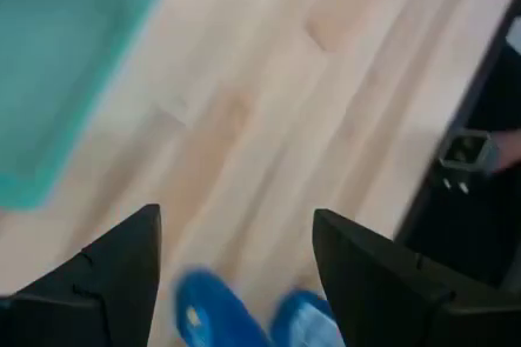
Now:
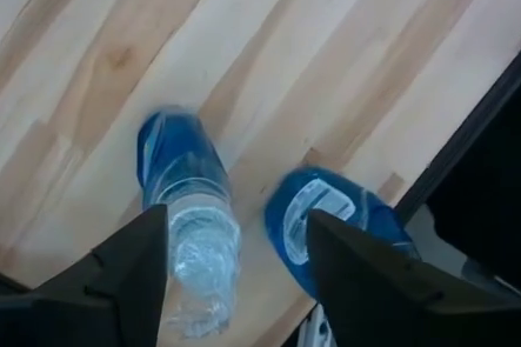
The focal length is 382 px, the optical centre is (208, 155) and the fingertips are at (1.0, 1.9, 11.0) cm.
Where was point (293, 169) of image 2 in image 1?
[286, 293]
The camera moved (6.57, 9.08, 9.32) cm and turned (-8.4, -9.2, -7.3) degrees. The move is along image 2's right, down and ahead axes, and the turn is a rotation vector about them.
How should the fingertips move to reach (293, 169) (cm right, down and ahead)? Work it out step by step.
Match in image 1: (286, 293)
Lens distortion: small
Corrected for the turn = (286, 293) rotated by (8.4, 9.2, 7.3) degrees = (333, 249)
Disparity in y = 249 − 169 = 80 px
Pixels from centre = 249 − 155 = 94 px
Depth = (focal length × move down − pixels from centre × move ahead) ÷ disparity = (382 × 9.08 − 94 × 9.32) ÷ 80 = (3468.56 − 876.08) ÷ 80 = 2592.48 ÷ 80 = 32.4 cm
Right of the camera = (x − centre x) × depth ÷ focal length = (293 − 208) × 32.4 ÷ 382 = 7.2 cm
Down from the camera = (y − centre y) × depth ÷ focal length = (169 − 155) × 32.4 ÷ 382 = 1.2 cm
From the fingertips = (right, down, depth) − fingertips = (7.2, 1.2, 32.4) − (1.0, 1.9, 11.0) = (6.2, -0.7, 21.4) cm
Between the fingers? no
